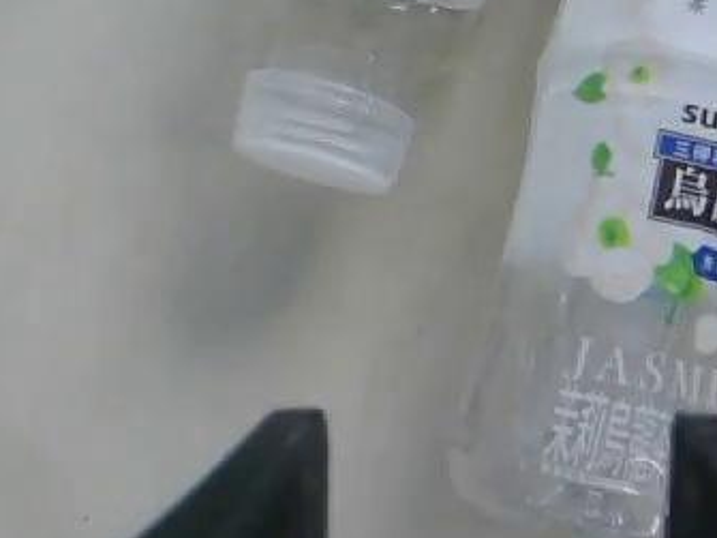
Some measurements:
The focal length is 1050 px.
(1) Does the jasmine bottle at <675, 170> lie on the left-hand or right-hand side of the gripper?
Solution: Right
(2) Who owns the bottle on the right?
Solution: The photo can't show who owns it.
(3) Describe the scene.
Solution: A clear plastic bottle with a label showing green leaves, white flowers and Chinese characters lies on a pale surface at the right. Part of another clear plastic item with a translucent white cap is at the top. Two dark, blurry gripper fingers reach in from the bottom edge.
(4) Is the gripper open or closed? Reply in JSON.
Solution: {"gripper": "open"}
